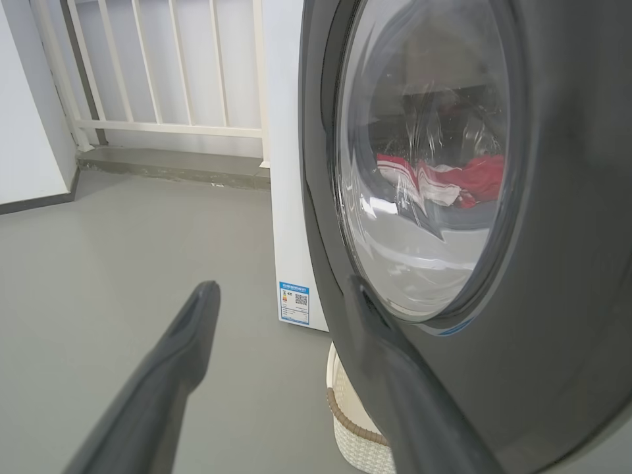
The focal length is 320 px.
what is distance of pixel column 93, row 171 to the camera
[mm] 1463 millimetres.
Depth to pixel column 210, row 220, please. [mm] 1116 millimetres.
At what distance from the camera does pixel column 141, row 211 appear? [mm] 1158 millimetres.
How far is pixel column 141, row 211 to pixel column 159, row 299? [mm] 533 millimetres.
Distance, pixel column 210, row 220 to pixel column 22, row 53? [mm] 893 millimetres.
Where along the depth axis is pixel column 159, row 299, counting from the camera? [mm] 771 millimetres.
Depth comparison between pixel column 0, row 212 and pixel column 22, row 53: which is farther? Pixel column 0, row 212.
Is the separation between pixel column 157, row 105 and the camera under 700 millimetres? No.
